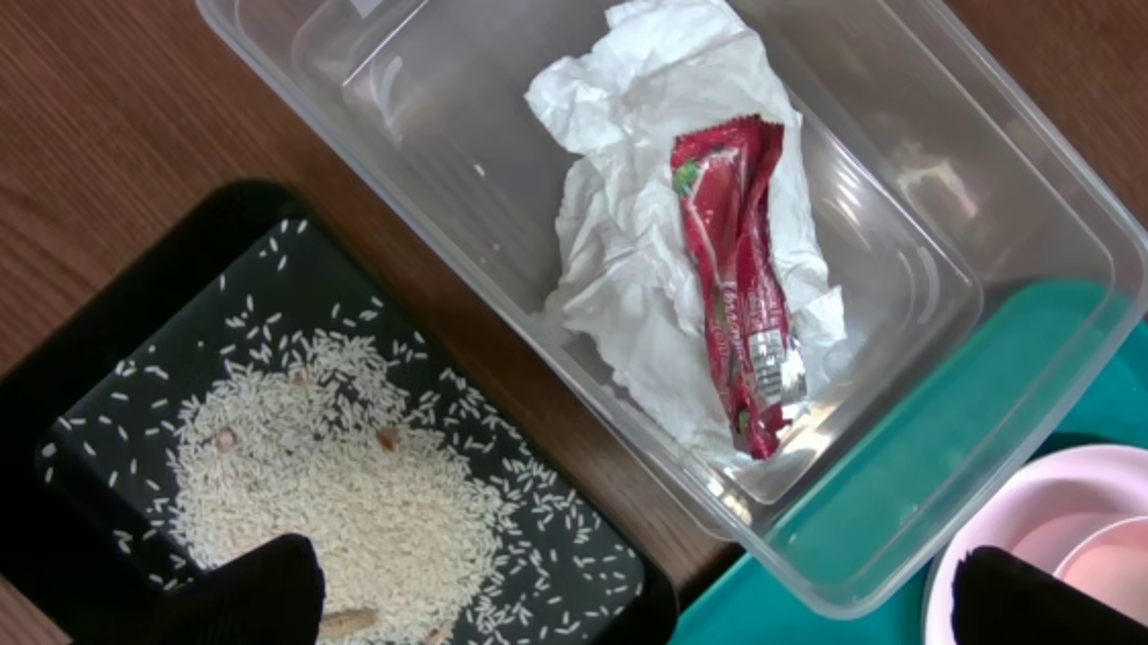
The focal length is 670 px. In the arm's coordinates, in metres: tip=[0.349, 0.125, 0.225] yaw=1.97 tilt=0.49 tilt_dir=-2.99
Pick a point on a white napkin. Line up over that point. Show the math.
White napkin: pixel (673, 74)
Where the gripper would land: (577, 414)
Gap right in the picture ~ 0.038 m
Gap up in the picture ~ 0.153 m
Picture right, in the arm's axes = (cos(yaw), sin(yaw)) = (cos(1.97), sin(1.97)) = (-0.389, 0.921)
Picture up, in the arm's axes = (-sin(yaw), cos(yaw)) = (-0.921, -0.389)
Move = gap right * picture right + gap up * picture up = 0.038 * (-0.389, 0.921) + 0.153 * (-0.921, -0.389) = (-0.156, -0.025) m
Goal = tip + move = (0.349, 0.125) + (-0.156, -0.025) = (0.193, 0.100) m
Length of the move = sqrt((-0.156)**2 + (-0.025)**2) = 0.158 m
Already lined up (within 0.02 m)? 0.158 >= 0.02, so no
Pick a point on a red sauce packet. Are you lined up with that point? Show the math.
Red sauce packet: pixel (728, 154)
Where the gripper would land: (577, 414)
Gap right in the picture ~ 0.057 m
Gap up in the picture ~ 0.113 m
Picture right, in the arm's axes = (cos(yaw), sin(yaw)) = (cos(1.97), sin(1.97)) = (-0.389, 0.921)
Picture up, in the arm's axes = (-sin(yaw), cos(yaw)) = (-0.921, -0.389)
Move = gap right * picture right + gap up * picture up = 0.057 * (-0.389, 0.921) + 0.113 * (-0.921, -0.389) = (-0.126, 0.009) m
Goal = tip + move = (0.349, 0.125) + (-0.126, 0.009) = (0.223, 0.134) m
Length of the move = sqrt((-0.126)**2 + 0.009**2) = 0.126 m
Lined up (within 0.02 m)? 0.126 >= 0.02, so no
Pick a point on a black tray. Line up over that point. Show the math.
Black tray: pixel (152, 323)
Where the gripper would land: (577, 414)
Gap right in the picture ~ -0.195 m
Gap up in the picture ~ 0.041 m
Picture right, in the arm's axes = (cos(yaw), sin(yaw)) = (cos(1.97), sin(1.97)) = (-0.389, 0.921)
Picture up, in the arm's axes = (-sin(yaw), cos(yaw)) = (-0.921, -0.389)
Move = gap right * picture right + gap up * picture up = -0.195 * (-0.389, 0.921) + 0.041 * (-0.921, -0.389) = (0.038, -0.196) m
Goal = tip + move = (0.349, 0.125) + (0.038, -0.196) = (0.387, -0.071) m
Length of the move = sqrt(0.038**2 + (-0.196)**2) = 0.200 m
Already lined up (within 0.02 m)? 0.200 >= 0.02, so no
